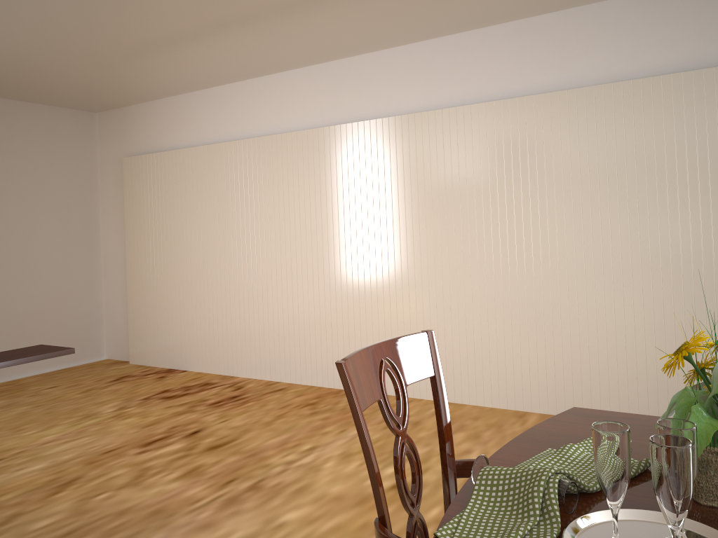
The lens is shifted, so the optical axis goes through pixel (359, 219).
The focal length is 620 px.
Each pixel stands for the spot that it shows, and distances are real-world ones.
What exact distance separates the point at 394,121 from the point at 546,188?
3.81 ft

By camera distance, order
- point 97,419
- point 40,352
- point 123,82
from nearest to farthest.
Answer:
point 40,352 < point 97,419 < point 123,82

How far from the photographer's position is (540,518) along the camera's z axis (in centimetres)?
81

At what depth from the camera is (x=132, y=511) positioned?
2646 millimetres

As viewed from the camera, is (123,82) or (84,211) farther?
(84,211)

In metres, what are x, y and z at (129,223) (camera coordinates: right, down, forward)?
(-2.16, 0.04, 5.84)

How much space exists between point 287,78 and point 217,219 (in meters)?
1.31

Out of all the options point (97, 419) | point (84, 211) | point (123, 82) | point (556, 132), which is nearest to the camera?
point (556, 132)

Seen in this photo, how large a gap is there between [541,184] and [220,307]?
9.37ft

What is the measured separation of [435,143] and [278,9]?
1.34 metres

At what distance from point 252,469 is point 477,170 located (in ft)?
7.29

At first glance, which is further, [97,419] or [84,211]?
[84,211]

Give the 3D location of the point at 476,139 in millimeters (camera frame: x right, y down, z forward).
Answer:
(757, -514, 3995)

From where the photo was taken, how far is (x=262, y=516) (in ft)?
8.36

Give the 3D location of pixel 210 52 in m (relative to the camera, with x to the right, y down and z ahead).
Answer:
(-1.04, -1.17, 4.33)

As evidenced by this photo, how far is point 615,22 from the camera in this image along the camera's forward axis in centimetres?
361

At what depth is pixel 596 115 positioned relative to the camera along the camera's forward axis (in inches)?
142

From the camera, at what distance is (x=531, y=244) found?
3.81m

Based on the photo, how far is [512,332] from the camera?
12.7 ft

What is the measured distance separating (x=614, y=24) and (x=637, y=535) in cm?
343

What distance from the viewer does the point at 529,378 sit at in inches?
150

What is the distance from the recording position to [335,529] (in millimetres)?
2408

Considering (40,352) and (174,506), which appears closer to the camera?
(40,352)
